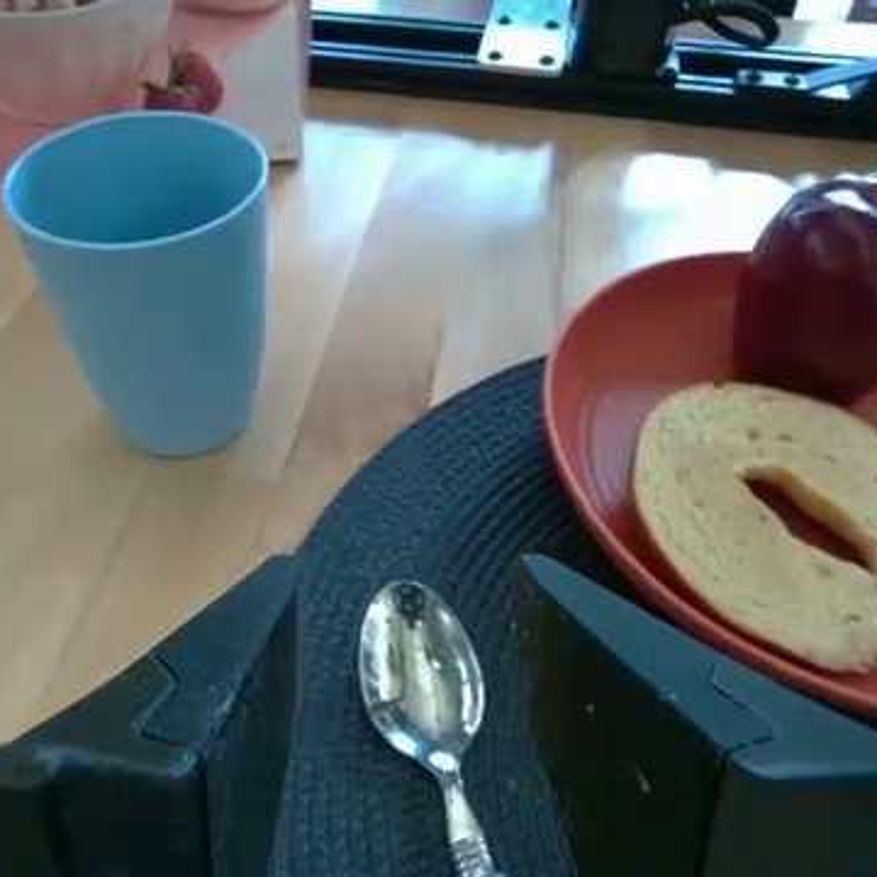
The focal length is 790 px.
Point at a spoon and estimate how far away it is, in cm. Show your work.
Location: (422, 693)
Edge pixels: (382, 735), (481, 725)
Span in pixels = sqrt((481 - 382)^2 + (735 - 725)^2) = 100 px
Real span ≈ 2.8 cm
Depth = focal length * real span / span in pixels = 790 * 2.8 / 100 = 22.1 cm
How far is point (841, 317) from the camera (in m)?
0.249
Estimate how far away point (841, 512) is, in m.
0.241
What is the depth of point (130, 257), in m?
0.212
